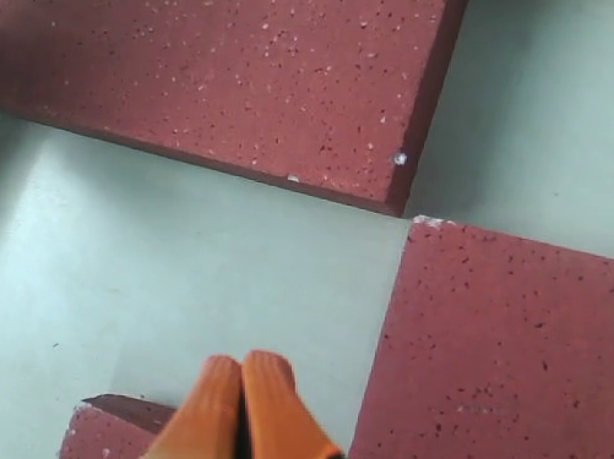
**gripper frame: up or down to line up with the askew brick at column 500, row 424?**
It's down in the gripper's frame.

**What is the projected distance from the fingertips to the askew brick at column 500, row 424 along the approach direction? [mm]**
Approximately 72 mm.

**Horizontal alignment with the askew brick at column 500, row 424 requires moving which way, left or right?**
That's right.

